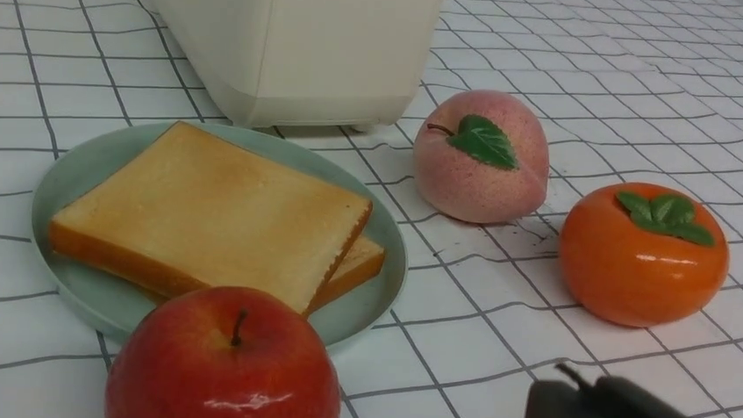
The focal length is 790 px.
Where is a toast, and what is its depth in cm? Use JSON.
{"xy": [208, 212], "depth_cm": 37.3}
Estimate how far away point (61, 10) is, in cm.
60.4
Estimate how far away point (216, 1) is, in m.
0.469
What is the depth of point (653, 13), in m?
0.938
